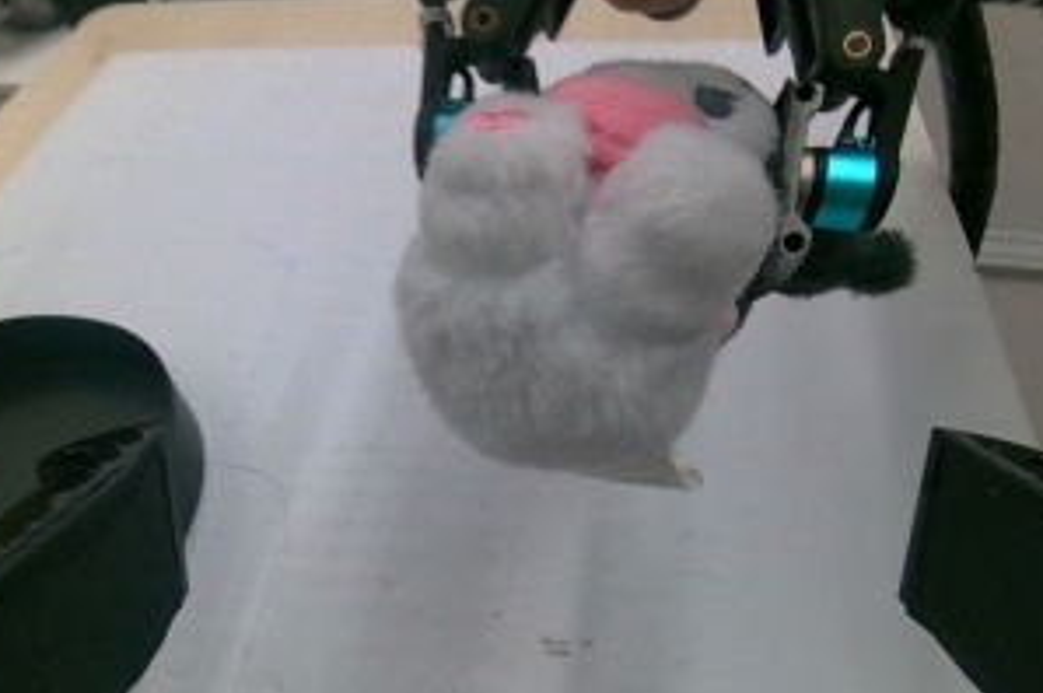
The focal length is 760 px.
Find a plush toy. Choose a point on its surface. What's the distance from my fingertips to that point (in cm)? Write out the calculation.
Where the fingertips would meet: pixel (530, 463), depth ≈ 11.4 cm
Plush toy: pixel (593, 246), depth ≈ 9.3 cm
Forward = object depth - fingertip depth = 9.3 - 11.4 = -2.1 cm
Right of the fingertips ≈ 0.6 cm
Down from the fingertips ≈ -2.8 cm
Straight-line distance = √(forward² + right² + down²) = √((-2.1)² + 0.6² + (-2.8)²) = 3.6 cm
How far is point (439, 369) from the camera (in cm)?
10.4
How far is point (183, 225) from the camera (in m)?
0.394
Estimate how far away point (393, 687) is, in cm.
23.9
